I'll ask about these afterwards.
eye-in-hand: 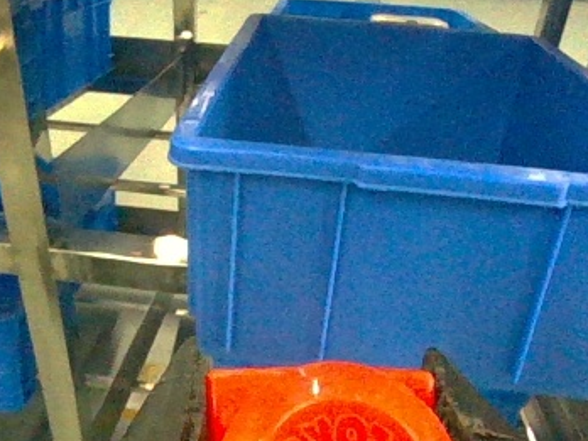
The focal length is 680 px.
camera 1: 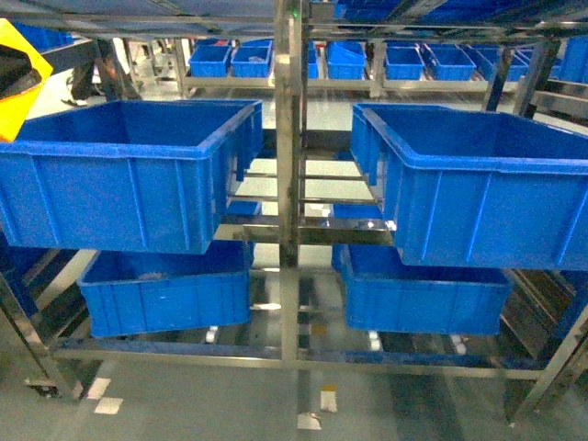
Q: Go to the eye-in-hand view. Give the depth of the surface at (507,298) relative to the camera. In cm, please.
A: About 46.2 centimeters from the camera.
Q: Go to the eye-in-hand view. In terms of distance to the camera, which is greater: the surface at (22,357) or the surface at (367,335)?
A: Farther: the surface at (22,357)
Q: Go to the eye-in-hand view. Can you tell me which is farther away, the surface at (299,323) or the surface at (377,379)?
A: Farther: the surface at (299,323)
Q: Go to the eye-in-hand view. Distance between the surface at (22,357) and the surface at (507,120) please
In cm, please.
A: Close to 74.6 centimeters.
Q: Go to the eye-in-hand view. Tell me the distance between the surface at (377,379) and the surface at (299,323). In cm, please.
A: Close to 40.5 centimeters.
